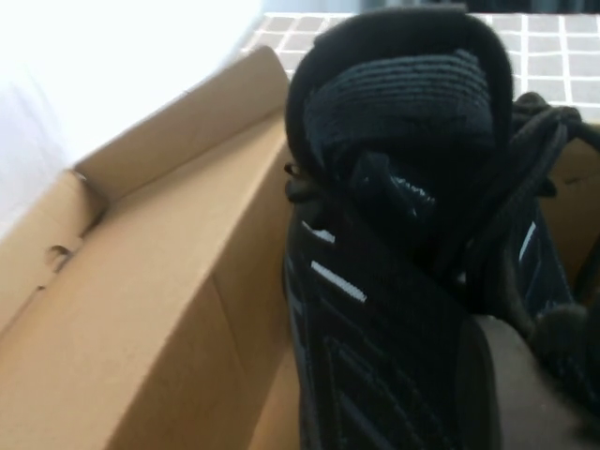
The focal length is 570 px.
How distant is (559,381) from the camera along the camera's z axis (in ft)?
0.265

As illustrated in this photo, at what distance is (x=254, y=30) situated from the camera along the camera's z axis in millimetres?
726

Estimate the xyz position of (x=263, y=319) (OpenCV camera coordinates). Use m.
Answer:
(-0.018, 0.045, 0.313)

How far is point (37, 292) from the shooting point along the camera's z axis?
39.1 centimetres

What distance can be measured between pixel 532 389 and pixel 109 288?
259 millimetres

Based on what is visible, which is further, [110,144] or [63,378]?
[110,144]

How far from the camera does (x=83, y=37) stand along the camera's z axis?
431 millimetres

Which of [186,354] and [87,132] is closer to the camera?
[186,354]

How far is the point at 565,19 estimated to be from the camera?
62.4 centimetres

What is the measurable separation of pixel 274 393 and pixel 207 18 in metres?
0.439

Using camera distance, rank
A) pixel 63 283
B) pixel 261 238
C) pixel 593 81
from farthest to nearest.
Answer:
pixel 593 81
pixel 63 283
pixel 261 238

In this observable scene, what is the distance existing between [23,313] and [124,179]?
117 millimetres

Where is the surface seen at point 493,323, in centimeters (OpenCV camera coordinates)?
(3.5, 1.5, 10.2)

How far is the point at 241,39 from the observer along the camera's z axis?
69.0 cm

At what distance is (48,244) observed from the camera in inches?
15.90

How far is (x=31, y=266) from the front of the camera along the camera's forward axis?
1.284 feet

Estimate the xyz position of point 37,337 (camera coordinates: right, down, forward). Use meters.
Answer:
(-0.143, 0.055, 0.317)

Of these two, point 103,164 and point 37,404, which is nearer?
point 37,404

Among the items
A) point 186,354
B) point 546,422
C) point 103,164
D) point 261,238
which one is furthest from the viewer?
point 103,164

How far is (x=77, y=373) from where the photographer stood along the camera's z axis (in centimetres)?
24.3

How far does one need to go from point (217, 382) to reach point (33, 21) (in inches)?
10.80

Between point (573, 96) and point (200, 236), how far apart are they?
41.8 centimetres

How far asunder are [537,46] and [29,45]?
0.484 m
